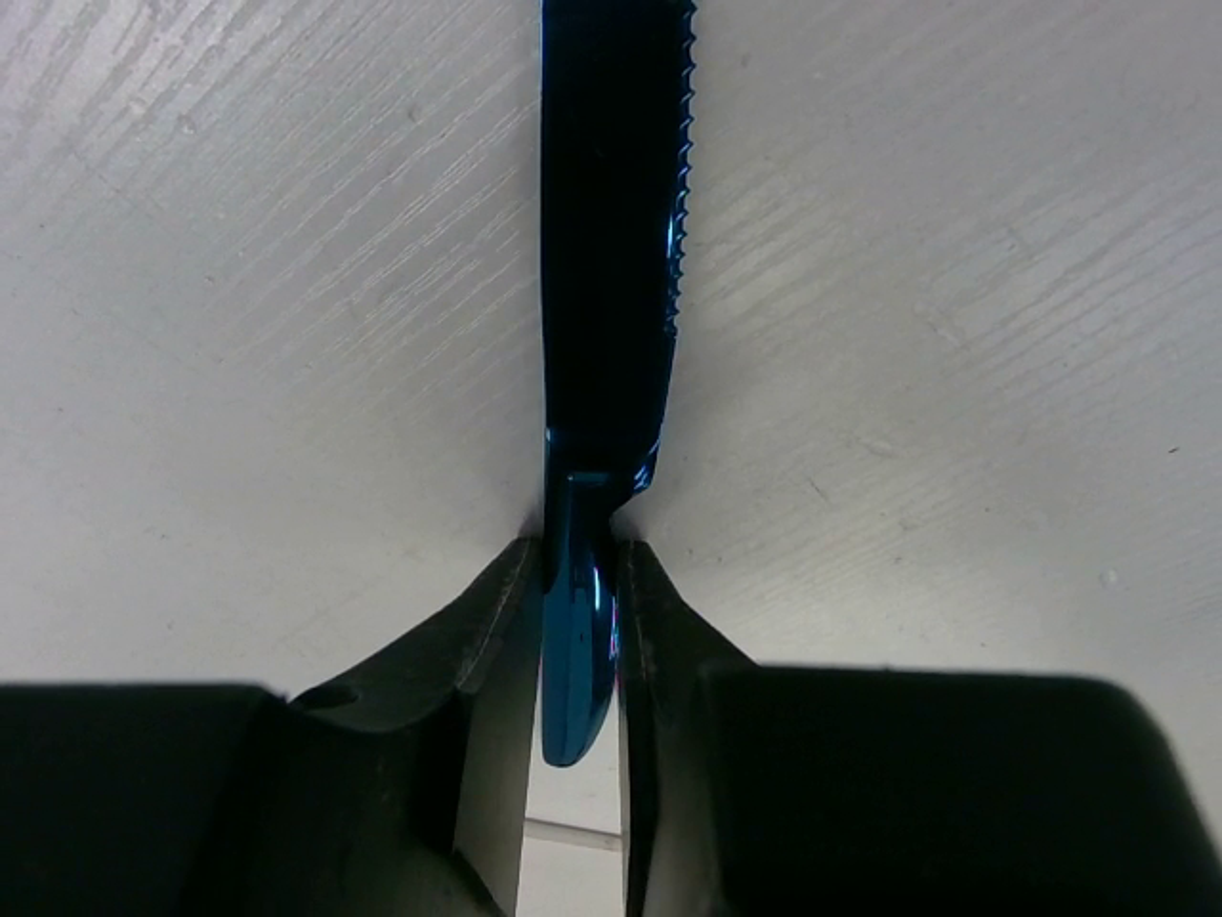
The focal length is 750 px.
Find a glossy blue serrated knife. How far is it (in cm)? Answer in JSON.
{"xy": [617, 56], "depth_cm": 8.6}
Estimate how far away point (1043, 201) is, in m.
0.10
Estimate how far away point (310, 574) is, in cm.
14.9
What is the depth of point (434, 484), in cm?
13.3
